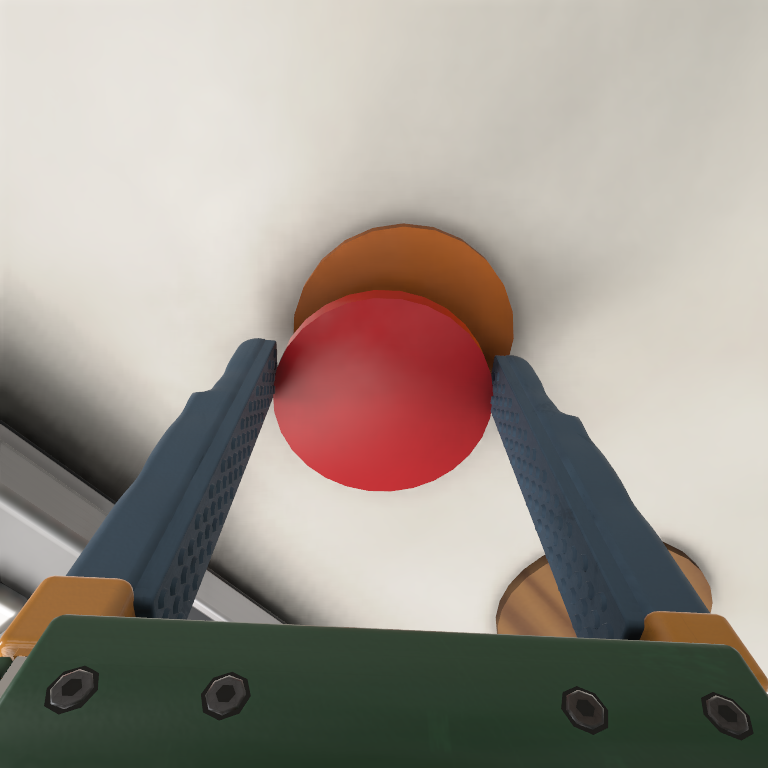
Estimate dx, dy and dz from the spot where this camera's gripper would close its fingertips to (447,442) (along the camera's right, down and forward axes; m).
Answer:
(0.021, 0.023, 0.000)

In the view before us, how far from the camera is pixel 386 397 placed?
16.0 cm

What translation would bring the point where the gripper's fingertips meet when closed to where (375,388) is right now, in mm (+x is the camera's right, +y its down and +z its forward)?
(-3, 6, -10)

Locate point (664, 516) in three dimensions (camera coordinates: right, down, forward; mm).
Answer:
(121, 57, 222)

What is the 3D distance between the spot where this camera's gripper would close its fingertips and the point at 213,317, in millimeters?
64

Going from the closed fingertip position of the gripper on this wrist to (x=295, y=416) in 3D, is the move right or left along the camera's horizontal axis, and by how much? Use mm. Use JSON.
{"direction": "left", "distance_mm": 28}

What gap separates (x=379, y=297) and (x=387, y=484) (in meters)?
0.066

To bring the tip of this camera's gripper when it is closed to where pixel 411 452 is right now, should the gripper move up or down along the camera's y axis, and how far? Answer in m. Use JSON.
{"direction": "down", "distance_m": 0.027}

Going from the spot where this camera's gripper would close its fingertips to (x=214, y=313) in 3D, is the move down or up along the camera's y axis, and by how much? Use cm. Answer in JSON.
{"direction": "up", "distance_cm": 2.0}

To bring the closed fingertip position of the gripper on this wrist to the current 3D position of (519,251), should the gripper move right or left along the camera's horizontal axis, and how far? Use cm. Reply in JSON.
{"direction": "right", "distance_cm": 4.5}

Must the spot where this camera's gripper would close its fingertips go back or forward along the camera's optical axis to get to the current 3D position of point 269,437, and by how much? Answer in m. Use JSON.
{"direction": "forward", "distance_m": 0.035}

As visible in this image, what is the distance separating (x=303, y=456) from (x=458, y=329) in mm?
67

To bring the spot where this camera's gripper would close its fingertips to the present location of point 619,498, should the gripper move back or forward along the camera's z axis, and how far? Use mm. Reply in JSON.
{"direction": "back", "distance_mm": 65}

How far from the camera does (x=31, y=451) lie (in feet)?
0.628

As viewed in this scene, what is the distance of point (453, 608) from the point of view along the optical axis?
0.811 ft

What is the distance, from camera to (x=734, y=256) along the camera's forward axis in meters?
0.172

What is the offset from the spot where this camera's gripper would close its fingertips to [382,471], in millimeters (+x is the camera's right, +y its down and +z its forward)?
(-1, 34, 5)

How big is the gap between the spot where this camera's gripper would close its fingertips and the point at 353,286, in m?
0.030

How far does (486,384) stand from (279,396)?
0.065 metres

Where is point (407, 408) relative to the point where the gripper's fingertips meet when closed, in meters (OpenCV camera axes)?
(0.007, 0.012, -0.006)
